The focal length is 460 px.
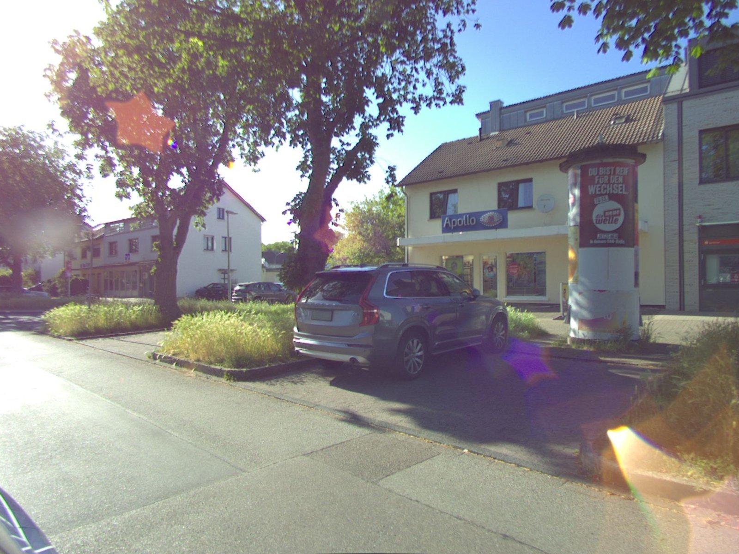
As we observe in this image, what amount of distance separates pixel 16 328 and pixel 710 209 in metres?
23.6

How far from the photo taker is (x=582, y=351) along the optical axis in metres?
8.67

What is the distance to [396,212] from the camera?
5115cm

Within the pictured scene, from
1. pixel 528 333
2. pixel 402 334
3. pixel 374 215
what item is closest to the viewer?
pixel 402 334

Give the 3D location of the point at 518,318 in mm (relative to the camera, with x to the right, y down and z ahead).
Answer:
(3604, 962, 11055)

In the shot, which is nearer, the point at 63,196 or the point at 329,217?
the point at 329,217

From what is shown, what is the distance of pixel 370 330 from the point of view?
637 cm

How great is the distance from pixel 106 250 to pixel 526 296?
43.7 m

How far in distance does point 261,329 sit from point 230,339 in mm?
556

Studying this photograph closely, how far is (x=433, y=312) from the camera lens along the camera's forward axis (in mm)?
7314

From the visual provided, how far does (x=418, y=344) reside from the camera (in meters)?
7.08

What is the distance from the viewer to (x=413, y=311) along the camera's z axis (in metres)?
6.89

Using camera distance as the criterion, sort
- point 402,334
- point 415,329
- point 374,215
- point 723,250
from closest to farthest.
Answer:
point 402,334, point 415,329, point 723,250, point 374,215

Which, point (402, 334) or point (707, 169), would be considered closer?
point (402, 334)

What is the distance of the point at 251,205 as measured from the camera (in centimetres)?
4439

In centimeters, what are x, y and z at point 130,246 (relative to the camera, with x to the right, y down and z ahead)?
(-2294, -284, 4436)

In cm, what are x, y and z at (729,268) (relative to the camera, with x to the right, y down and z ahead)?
(1211, -26, 1539)

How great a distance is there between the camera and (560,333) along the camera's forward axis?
37.6 ft

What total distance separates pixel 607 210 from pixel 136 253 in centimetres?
4279

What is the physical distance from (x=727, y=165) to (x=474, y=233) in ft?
33.6

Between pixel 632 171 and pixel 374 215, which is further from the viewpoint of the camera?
pixel 374 215

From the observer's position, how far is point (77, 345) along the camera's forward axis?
1128 cm

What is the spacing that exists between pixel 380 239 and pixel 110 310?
139 feet
